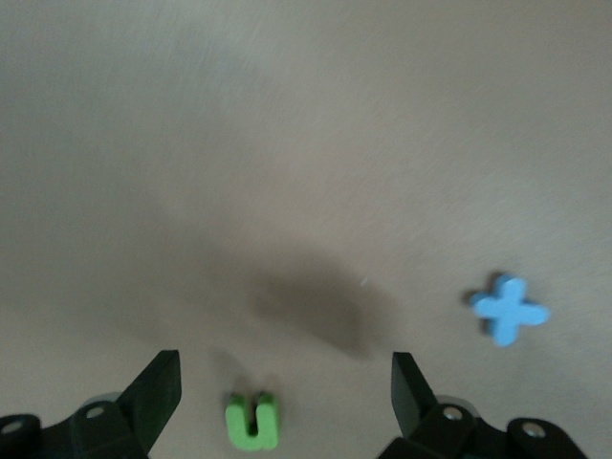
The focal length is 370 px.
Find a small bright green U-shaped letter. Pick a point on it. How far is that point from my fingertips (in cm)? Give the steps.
Where the fingertips would meet: at (285, 373), depth ~ 16.4 cm
Small bright green U-shaped letter: at (250, 435), depth ~ 17.3 cm
Ahead = object depth - fingertip depth = 17.3 - 16.4 = 0.9 cm
Right of the fingertips ~ -1.7 cm
Down from the fingertips ~ 3.3 cm
Straight-line distance = sqrt(ahead**2 + right**2 + down**2) = sqrt(0.9**2 + (-1.7)**2 + 3.3**2) = 3.8 cm
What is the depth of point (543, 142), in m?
0.150
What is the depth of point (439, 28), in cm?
14.5
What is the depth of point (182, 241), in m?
0.164
